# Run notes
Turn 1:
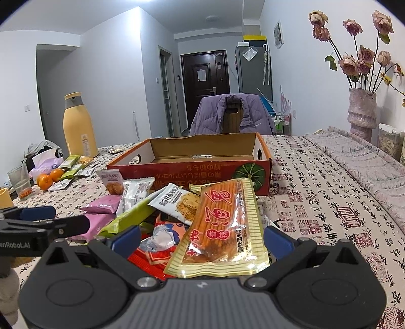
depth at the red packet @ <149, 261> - 18.5 cm
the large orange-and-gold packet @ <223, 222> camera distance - 20.7 cm
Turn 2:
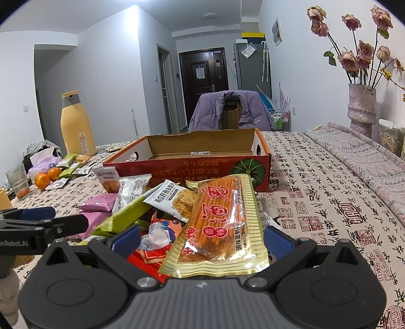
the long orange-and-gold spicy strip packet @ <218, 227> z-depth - 19.0 cm
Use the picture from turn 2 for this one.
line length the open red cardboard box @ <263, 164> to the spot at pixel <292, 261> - 24.9 cm
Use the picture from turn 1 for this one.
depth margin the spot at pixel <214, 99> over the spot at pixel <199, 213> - 104.7 cm
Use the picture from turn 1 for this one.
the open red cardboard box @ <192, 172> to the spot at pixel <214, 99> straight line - 110.7 cm
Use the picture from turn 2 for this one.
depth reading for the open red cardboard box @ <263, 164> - 29.9 cm
